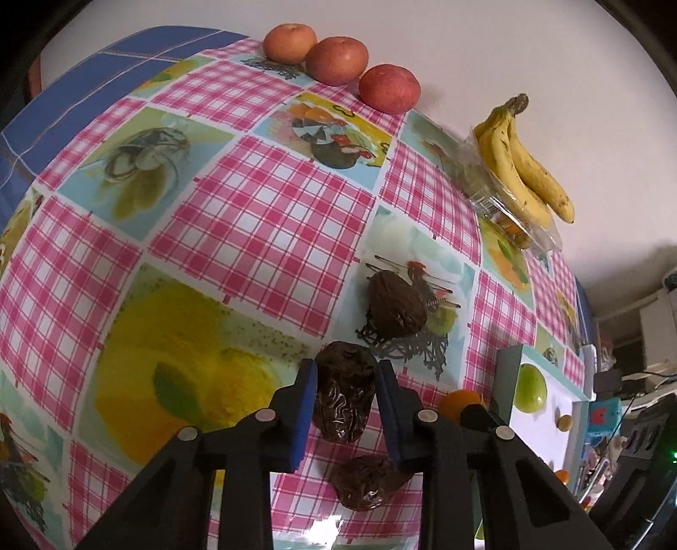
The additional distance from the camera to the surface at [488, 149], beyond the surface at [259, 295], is 71 mm.
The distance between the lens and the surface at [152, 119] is 139 mm.
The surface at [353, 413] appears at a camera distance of 121 mm.
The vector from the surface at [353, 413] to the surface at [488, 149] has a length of 282 mm.
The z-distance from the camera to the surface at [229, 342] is 130 mm.
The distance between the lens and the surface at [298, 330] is 148 mm.
